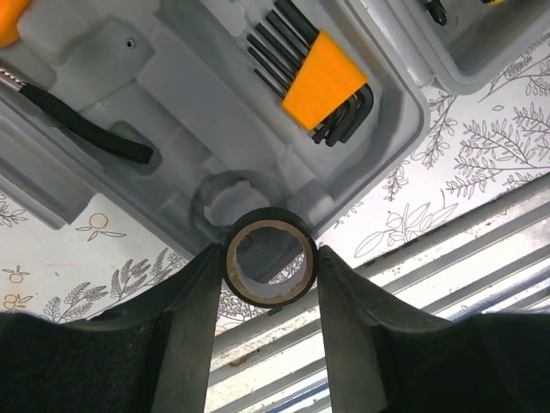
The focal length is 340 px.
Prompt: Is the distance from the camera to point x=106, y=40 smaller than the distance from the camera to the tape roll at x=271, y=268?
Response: Yes.

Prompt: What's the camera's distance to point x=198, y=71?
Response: About 12.8 cm.

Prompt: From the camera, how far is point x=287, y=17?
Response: About 13.4 cm.

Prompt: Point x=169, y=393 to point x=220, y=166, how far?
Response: About 9.2 cm.

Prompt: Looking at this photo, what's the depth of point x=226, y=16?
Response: About 12.6 cm.

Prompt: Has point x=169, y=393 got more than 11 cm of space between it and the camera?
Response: No.

